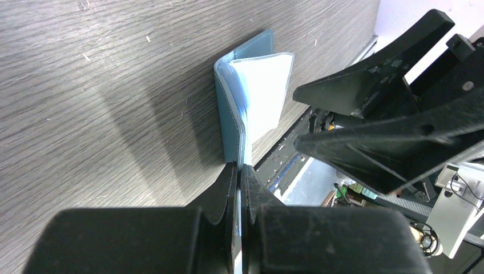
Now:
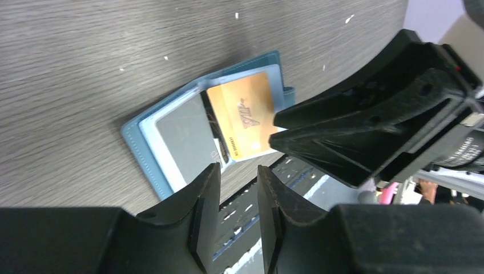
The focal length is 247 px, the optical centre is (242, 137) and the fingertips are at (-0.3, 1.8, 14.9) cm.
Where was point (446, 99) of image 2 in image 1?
out of view
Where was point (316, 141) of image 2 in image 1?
[350, 146]
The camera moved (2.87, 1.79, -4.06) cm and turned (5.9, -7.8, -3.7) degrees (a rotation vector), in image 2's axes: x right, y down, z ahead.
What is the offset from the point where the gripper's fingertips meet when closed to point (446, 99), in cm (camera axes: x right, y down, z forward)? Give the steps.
Match in image 1: out of view, so can't triangulate
Depth by eye: about 13.5 cm
Right of the camera: about 11.3 cm
Down from the camera: about -2.1 cm
Offset = (right, down, depth) - fingertips = (11.3, -2.1, 13.5) - (-0.3, 1.8, 14.9) = (11.6, -3.9, -1.4) cm
If I closed now, would that point be between the fingertips? no
